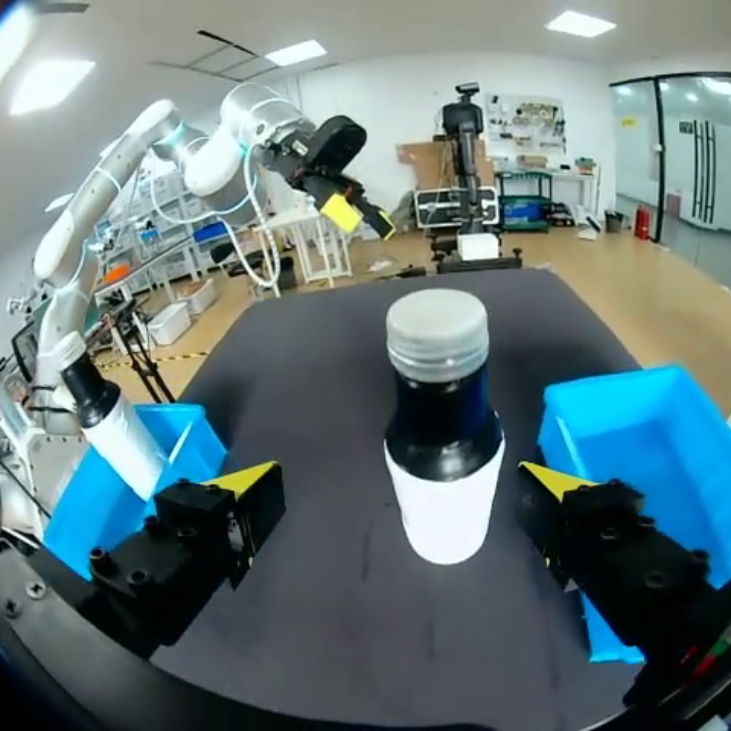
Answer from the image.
Q: After turning the picture upside down, would the bottle at pixel x=446, y=442 end up nearer the top edge than the cap at pixel x=436, y=326?
A: Yes
Q: If a level laser beam moves downward across the image from its top, which of the cap at pixel x=436, y=326 or the bottle at pixel x=446, y=442 does it cross first?
A: The cap
